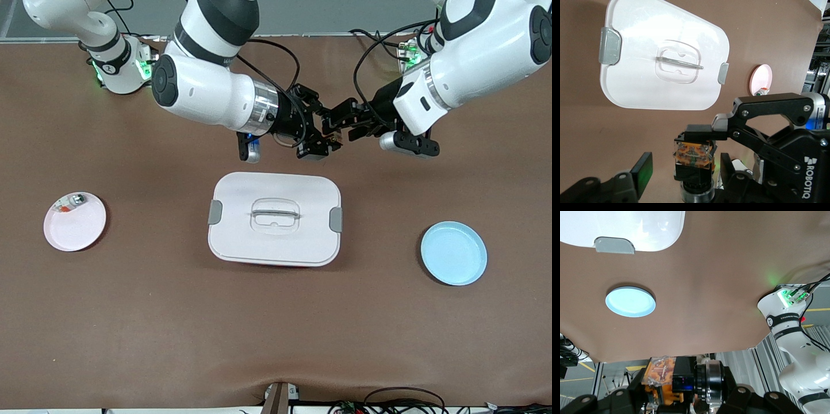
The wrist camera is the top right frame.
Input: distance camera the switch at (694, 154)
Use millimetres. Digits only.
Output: 140
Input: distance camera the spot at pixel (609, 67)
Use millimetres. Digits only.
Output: 310
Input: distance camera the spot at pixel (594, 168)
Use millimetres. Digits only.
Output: 497
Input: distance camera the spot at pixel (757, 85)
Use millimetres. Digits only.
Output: 868
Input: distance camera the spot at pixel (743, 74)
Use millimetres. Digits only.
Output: 788
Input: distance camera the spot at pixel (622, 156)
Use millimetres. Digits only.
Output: 540
